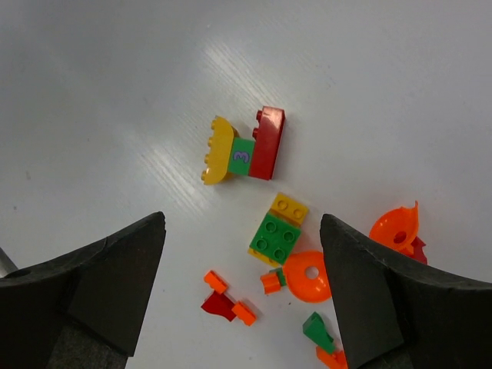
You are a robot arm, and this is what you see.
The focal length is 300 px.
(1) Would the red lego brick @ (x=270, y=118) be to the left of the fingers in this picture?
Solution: no
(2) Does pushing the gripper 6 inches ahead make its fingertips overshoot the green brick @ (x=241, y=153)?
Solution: yes
